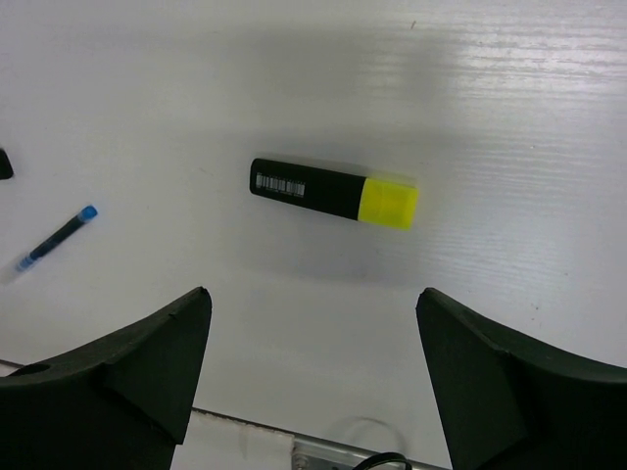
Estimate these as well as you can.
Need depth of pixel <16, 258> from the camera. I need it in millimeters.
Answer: 343
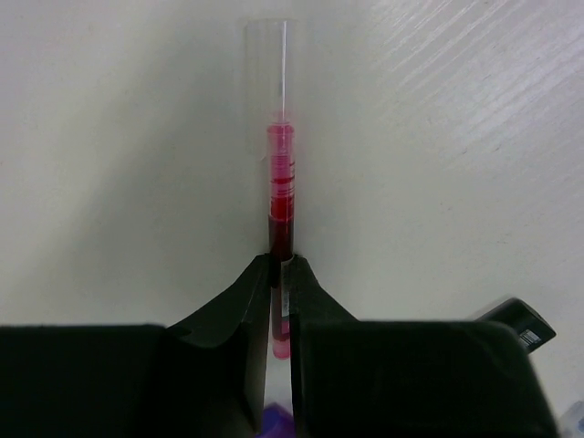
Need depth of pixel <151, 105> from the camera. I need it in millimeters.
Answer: 119
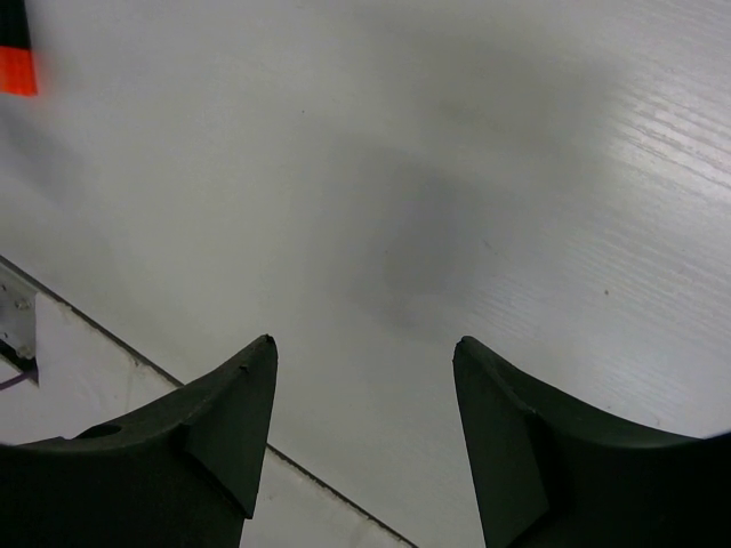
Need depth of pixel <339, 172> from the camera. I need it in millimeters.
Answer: 259
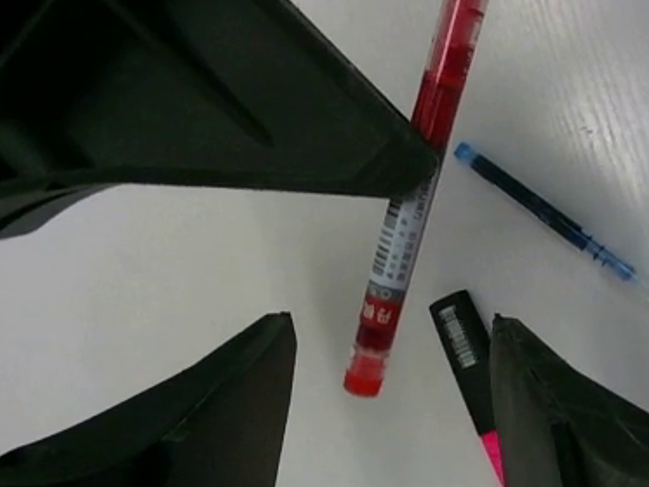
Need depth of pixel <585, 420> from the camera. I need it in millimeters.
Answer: 84
